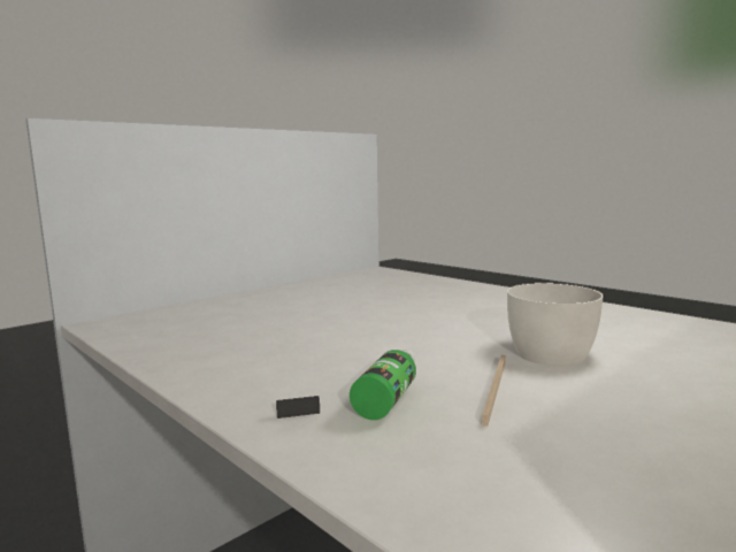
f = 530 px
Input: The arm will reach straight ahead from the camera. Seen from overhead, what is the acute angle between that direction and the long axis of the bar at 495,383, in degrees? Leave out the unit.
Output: 20
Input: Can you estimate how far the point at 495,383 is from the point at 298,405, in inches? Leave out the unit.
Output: 12
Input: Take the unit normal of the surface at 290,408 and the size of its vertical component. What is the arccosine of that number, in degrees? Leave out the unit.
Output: 90
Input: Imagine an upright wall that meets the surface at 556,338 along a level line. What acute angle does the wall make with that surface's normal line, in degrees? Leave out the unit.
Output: 80
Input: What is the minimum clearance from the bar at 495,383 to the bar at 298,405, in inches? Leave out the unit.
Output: 9
